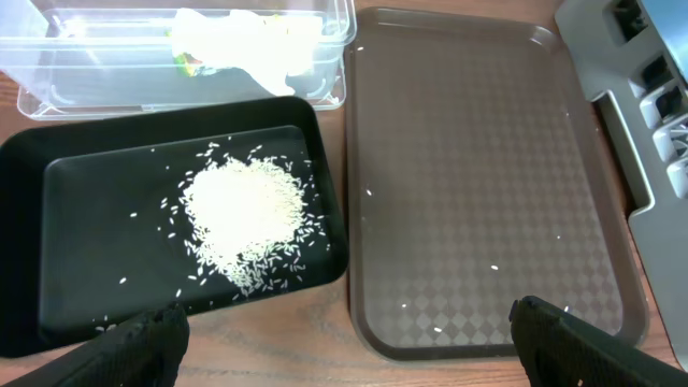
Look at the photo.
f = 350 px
Align with the brown tray at pixel (486,226): left or right?
=> right
L/R offset to the black tray at pixel (87,175) from the tips, in millimeters?
=> left by 247
